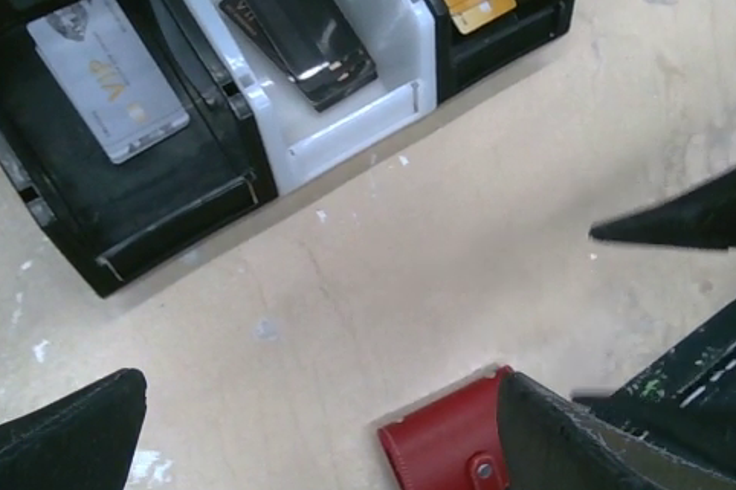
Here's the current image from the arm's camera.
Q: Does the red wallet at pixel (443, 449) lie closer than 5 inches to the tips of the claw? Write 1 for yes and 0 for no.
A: 0
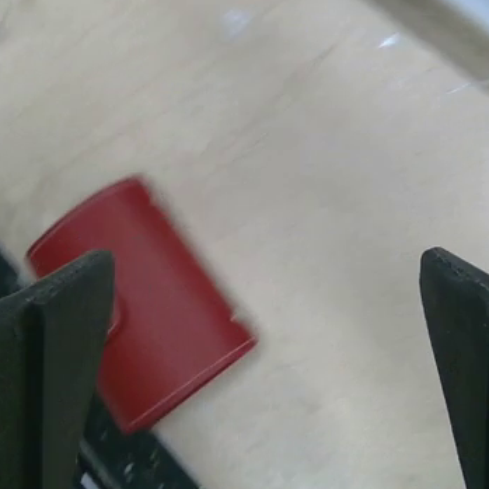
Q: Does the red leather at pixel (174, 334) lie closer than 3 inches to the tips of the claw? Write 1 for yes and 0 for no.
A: 0
